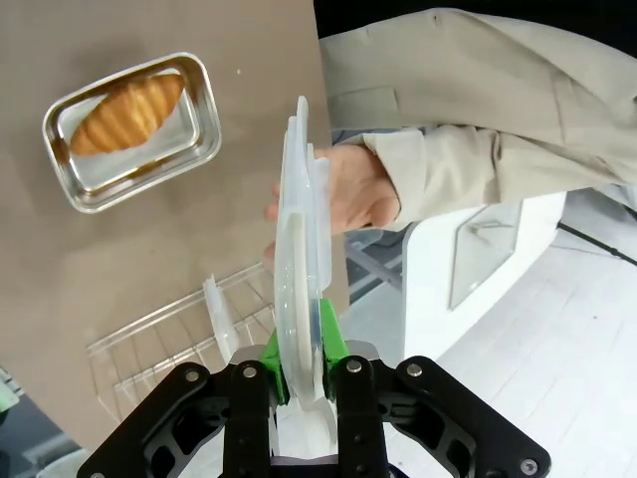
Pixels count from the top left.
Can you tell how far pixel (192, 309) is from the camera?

It's 516 mm away.

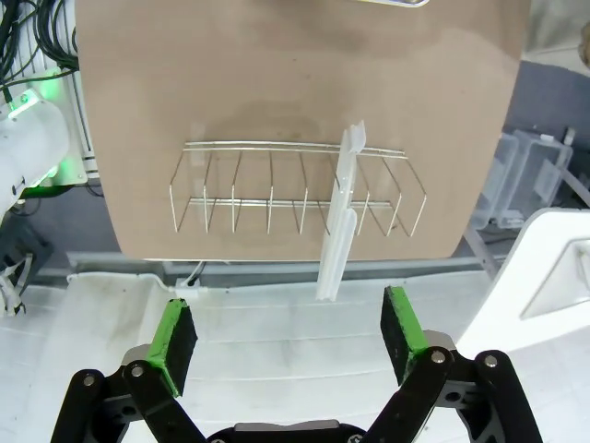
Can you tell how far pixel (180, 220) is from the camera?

It's 492 mm away.

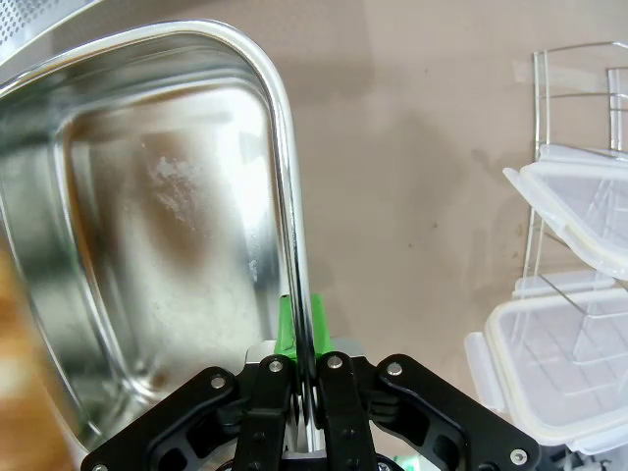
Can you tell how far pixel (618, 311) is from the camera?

It's 245 mm away.

